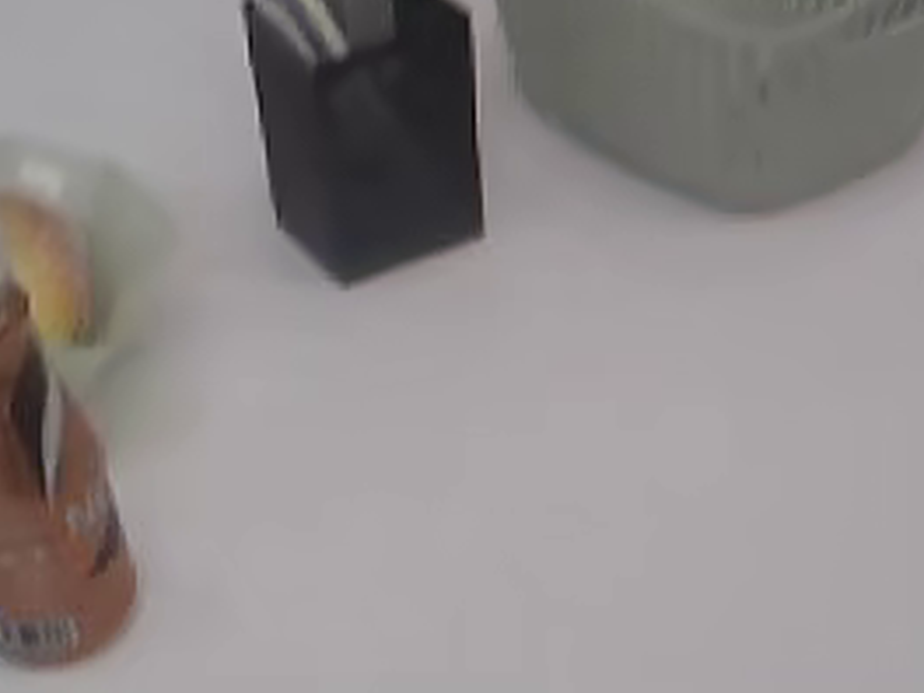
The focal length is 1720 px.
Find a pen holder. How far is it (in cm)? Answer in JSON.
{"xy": [369, 134], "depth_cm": 69.8}
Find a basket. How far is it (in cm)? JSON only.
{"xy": [694, 64], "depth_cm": 70.7}
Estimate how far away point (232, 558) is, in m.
0.620
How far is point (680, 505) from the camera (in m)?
0.613
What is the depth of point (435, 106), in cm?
70.4
